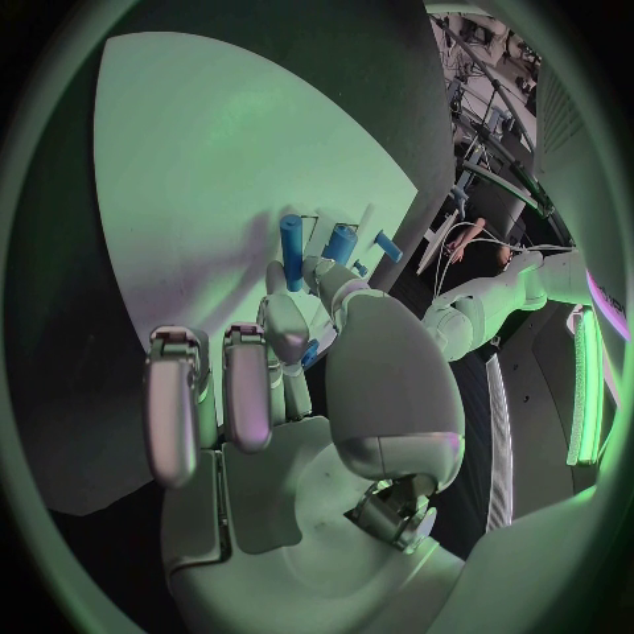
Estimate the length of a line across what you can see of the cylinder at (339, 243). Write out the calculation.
True size ≈ 2.2 cm
Opposite edges: (330, 239), (353, 250)
Size in pixels = sqrt((353 - 330)^2 + (250 - 239)^2) = 25 px
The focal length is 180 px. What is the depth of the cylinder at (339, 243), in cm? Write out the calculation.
Depth = focal length * true size / size in pixels = 180 * 2.2 / 25 = 15.8 cm
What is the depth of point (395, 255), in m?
0.226
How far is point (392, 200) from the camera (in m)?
0.218
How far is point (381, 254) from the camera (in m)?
0.318
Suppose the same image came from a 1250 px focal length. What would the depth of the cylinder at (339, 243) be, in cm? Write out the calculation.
Depth = focal length * true size / size in pixels = 1250 * 2.2 / 25 = 110.0 cm
